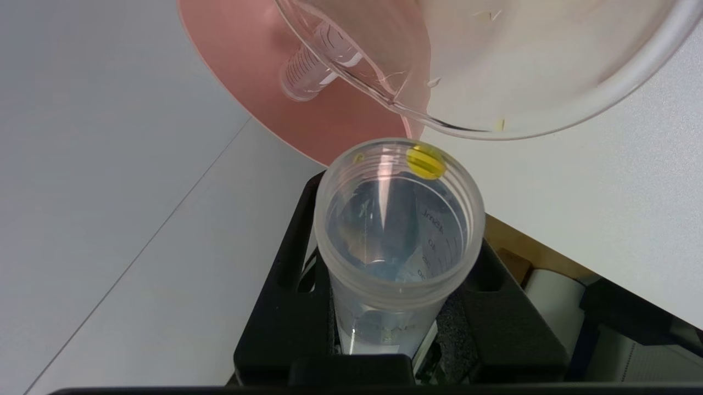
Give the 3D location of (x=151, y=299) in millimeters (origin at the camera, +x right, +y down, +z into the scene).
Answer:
(-228, 122, 409)

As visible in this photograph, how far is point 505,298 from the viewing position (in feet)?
0.251

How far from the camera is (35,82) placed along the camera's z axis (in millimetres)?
207

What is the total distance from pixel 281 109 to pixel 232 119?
0.145 meters

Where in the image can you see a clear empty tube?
(313, 68)

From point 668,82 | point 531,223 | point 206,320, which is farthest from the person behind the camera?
point 206,320

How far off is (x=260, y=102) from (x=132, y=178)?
0.144 meters

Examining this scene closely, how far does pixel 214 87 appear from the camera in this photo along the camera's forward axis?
0.337 meters

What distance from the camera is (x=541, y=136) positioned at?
232 mm

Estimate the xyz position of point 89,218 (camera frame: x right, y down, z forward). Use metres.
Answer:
(-0.212, 0.020, 0.288)

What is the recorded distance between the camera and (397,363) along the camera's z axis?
63 millimetres

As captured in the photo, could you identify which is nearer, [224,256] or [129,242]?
[129,242]

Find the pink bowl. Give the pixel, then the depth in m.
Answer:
(263, 72), 0.250 m

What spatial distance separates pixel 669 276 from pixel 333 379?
1.095 feet

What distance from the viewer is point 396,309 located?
0.080 meters

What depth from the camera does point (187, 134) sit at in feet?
1.103

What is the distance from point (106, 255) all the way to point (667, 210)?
43.9cm

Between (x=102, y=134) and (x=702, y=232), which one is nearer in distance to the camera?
(x=702, y=232)

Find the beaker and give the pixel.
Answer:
(483, 72)

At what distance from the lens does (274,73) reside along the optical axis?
25.3 centimetres
